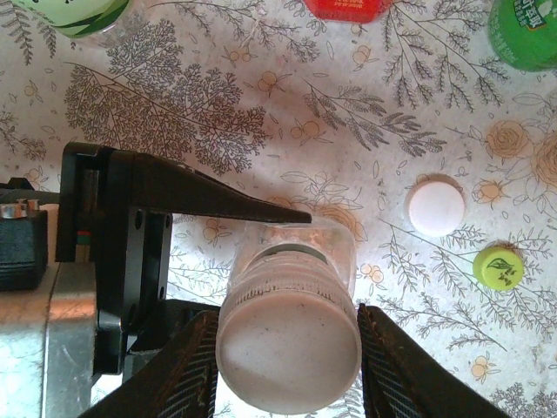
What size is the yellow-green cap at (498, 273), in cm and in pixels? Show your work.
Actual size ~ 3.2 cm
Opposite edges: (498, 245), (498, 291)
Size in pixels = 291 - 245 = 46 px
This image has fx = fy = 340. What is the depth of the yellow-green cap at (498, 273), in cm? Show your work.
Depth = focal length * actual size / size in pixels = 340 * 3.2 / 46 = 23.7 cm
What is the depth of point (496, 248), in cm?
23.9
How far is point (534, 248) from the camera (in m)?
0.24
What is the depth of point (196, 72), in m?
0.25
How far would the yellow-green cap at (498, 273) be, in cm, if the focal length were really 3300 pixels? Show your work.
Depth = focal length * actual size / size in pixels = 3300 * 3.2 / 46 = 229.6 cm
